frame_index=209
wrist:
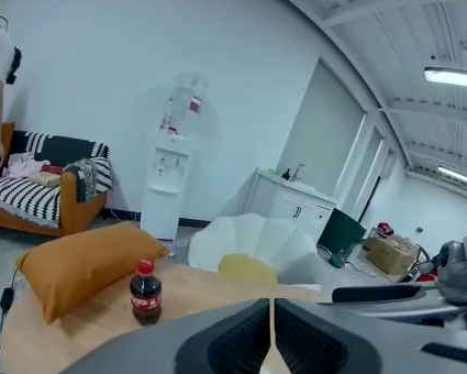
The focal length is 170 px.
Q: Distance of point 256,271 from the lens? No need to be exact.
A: Around 3 feet.
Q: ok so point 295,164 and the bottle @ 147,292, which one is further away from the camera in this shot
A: Point 295,164.
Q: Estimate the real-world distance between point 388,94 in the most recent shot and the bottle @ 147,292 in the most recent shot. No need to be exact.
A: Around 12 feet.
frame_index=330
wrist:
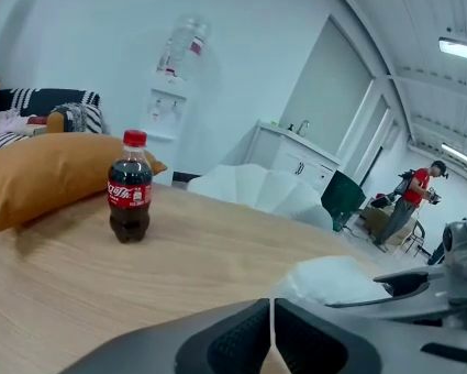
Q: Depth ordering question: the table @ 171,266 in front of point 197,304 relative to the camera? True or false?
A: False.
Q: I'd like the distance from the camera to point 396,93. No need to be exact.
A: Around 7 feet.
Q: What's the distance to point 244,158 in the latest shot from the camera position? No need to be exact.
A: Around 6 feet.
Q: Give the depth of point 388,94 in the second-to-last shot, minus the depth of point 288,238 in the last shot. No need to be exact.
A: 5 feet.
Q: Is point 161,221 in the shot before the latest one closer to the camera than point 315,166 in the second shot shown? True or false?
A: True.
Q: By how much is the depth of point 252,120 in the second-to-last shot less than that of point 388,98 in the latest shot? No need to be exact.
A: 2 feet.
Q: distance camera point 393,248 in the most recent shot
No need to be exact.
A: Around 6 feet.
